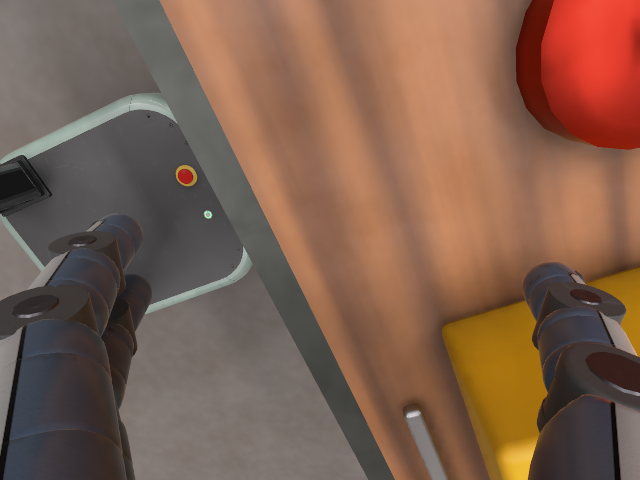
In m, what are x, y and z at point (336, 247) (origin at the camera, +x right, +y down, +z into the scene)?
(0.009, 0.004, 0.207)

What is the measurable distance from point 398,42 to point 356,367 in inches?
7.59

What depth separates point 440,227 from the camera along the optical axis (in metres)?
0.200

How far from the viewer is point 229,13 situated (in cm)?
16.2

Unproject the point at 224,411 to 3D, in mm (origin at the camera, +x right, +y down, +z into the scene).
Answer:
(-386, 693, 1450)

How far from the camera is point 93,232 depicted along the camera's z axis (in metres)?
0.105

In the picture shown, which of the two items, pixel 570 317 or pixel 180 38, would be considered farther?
pixel 180 38

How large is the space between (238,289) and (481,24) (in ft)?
3.750

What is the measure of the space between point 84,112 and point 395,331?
1.125m

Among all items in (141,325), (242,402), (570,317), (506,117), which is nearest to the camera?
(570,317)

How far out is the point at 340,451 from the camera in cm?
152.2

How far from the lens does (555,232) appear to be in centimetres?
19.8

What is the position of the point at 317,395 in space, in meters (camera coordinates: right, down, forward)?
(-0.010, 0.606, 1.398)

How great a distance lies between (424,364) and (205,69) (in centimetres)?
21.7

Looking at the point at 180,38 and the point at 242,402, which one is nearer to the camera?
the point at 180,38

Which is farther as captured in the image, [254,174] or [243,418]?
[243,418]

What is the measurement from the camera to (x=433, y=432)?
26.4 cm

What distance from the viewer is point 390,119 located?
0.178 meters

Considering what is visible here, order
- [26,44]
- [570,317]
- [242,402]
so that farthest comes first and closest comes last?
[242,402] > [26,44] > [570,317]

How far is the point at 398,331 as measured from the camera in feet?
0.750

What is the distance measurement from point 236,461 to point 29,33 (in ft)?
5.510

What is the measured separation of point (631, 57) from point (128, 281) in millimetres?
205

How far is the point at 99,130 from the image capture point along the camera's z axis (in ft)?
2.507
